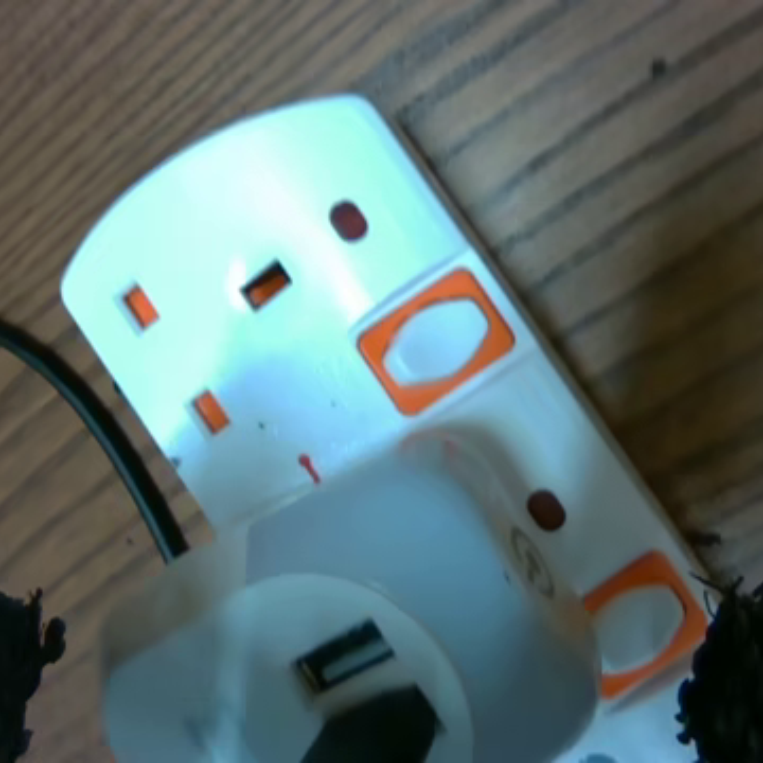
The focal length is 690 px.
Prompt: remaining gripper advance to the socket at (278, 361)? Use centimeters.
Response: 3.3

Prompt: left or right of the gripper, the socket at (278, 361)?
Response: left

Prompt: which way in the cam pic up or down so the jaws face the socket at (278, 361)
Response: up

